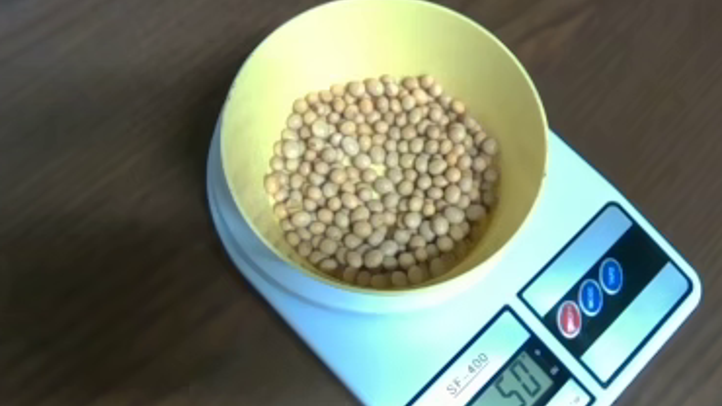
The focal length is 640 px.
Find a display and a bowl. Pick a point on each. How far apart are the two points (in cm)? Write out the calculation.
Display: at (514, 395), depth ≈ 26.9 cm
Bowl: at (365, 36), depth ≈ 26.8 cm
Difference in the image plane ≈ 16.5 cm
Depth difference = 26.9 - 26.8 = 0.1 cm
Straight-line distance = √(difference in the image plane² + depth difference²) = √(16.5² + 0.1²) = 16.5 cm
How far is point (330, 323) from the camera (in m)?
0.272
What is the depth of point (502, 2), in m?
0.358
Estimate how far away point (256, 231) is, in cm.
22.1
